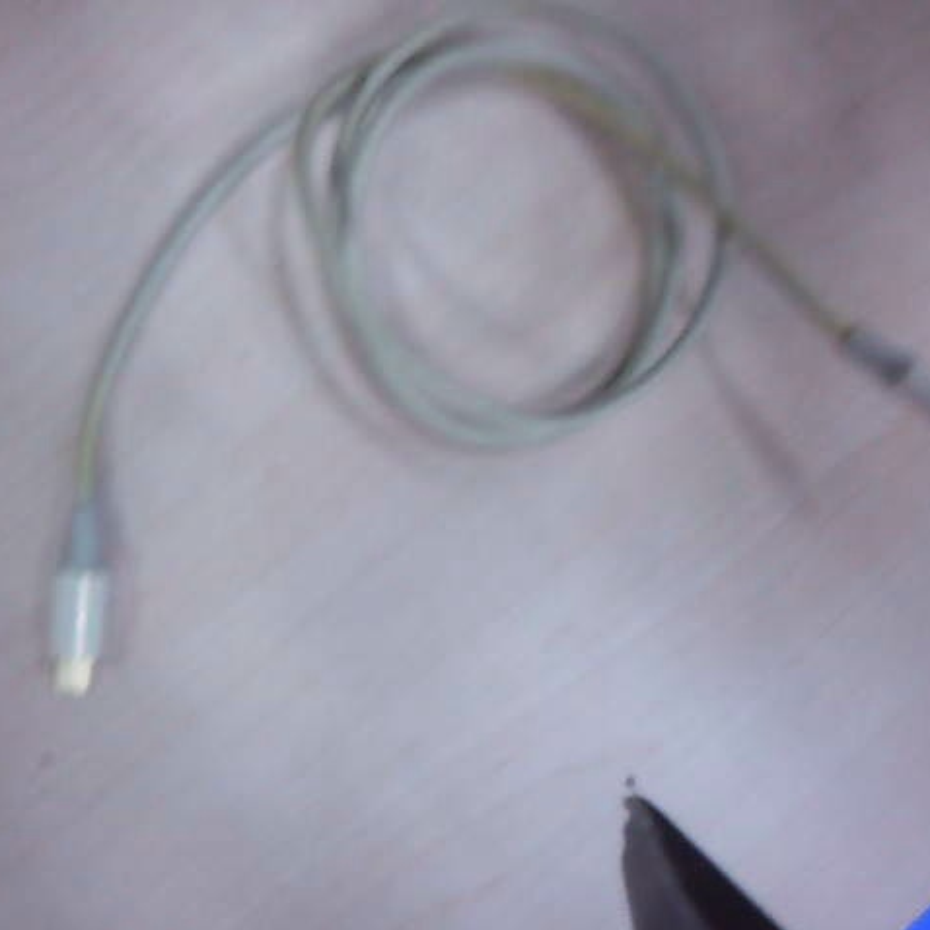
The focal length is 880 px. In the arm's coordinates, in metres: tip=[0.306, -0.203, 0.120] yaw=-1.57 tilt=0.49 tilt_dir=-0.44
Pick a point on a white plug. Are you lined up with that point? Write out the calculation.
White plug: pixel (82, 623)
Going straight down, the gripper lands at: (227, 623)
Offset right in the picture ≈ -0.028 m
Offset up in the picture ≈ 0.002 m
Picture right, in the arm's axes = (cos(yaw), sin(yaw)) = (cos(-1.57), sin(-1.57)) = (0.001, -1.000)
Picture up, in the arm's axes = (-sin(yaw), cos(yaw)) = (1.000, 0.001)
Move = offset right · picture right + offset up · picture up = -0.028 · (0.001, -1.000) + 0.002 · (1.000, 0.001) = (0.002, 0.028) m
Target = tip + move = (0.306, -0.203) + (0.002, 0.028) = (0.308, -0.175) m
Distance to move = √(0.002² + 0.028²) = 0.028 m
Lined up (within 0.02 m)? 0.028 ≥ 0.02, so no
